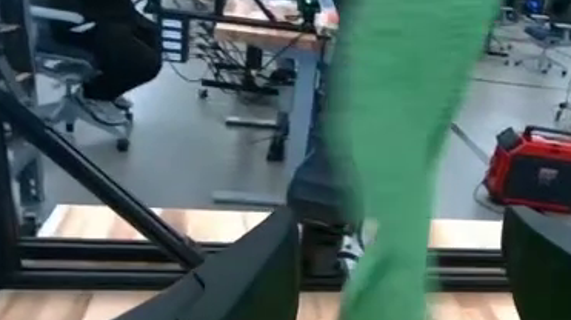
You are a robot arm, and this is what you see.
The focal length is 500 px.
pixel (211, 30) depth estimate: 209 centimeters
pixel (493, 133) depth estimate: 360 centimeters
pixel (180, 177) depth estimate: 258 centimeters
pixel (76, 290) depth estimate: 60 centimeters
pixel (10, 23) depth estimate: 164 centimeters
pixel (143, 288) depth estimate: 61 centimeters
